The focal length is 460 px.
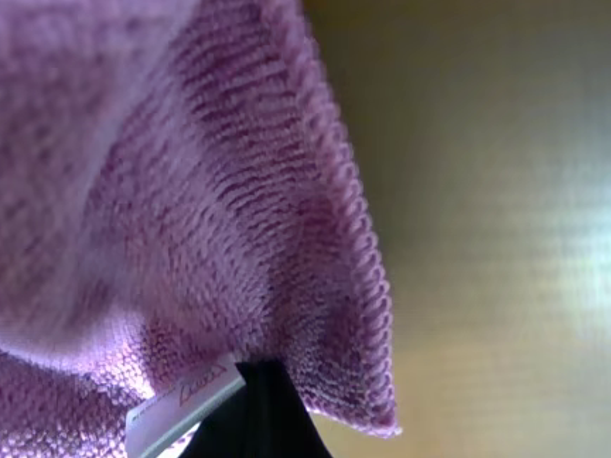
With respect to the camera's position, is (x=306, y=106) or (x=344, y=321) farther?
(x=344, y=321)

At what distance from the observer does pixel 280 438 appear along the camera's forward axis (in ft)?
0.206

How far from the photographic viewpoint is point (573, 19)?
7.0 cm

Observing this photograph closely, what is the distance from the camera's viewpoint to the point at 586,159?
8.3 cm

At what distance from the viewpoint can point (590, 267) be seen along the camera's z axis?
9.8 centimetres

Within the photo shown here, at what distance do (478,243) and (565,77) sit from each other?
31 mm

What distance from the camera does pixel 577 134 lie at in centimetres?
8.0

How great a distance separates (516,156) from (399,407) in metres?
0.064

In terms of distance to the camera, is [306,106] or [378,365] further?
[378,365]

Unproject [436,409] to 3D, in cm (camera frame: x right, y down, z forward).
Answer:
(3.1, 4.4, 11.5)

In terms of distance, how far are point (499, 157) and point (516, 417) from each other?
7.7 centimetres

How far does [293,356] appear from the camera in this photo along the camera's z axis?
94 millimetres

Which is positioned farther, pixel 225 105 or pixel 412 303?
pixel 412 303

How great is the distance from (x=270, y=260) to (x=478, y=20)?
5.0 centimetres

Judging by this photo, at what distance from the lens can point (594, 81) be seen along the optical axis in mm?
75

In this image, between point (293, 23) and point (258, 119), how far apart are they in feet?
0.049

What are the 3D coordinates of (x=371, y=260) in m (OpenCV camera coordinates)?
(0.011, 0.006, 0.084)

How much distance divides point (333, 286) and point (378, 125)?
31mm

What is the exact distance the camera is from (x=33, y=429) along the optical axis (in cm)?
8.9

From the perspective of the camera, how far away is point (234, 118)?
0.070m

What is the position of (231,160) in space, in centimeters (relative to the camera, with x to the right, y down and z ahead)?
(-1.2, -1.1, 7.4)
